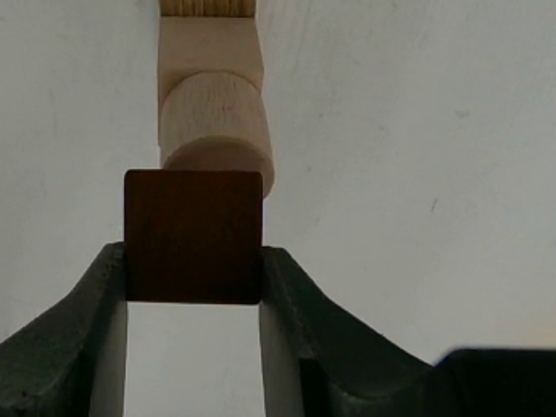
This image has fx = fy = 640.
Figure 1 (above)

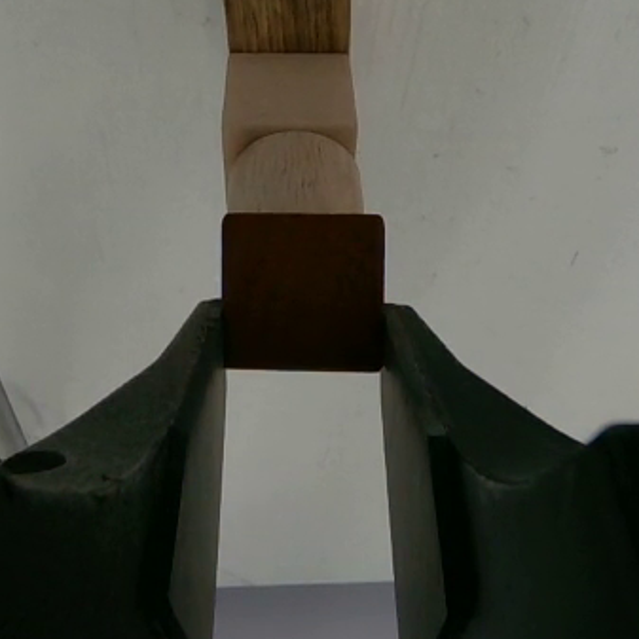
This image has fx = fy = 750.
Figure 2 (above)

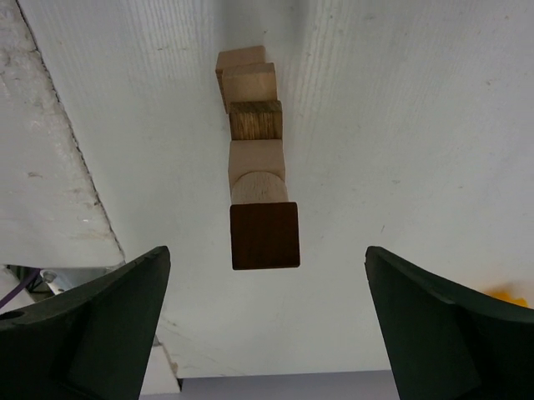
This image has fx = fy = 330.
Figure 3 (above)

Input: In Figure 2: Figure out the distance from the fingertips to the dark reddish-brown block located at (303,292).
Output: 1.6 centimetres.
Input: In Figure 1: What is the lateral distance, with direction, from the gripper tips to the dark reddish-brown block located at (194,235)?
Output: 0.1 centimetres to the left.
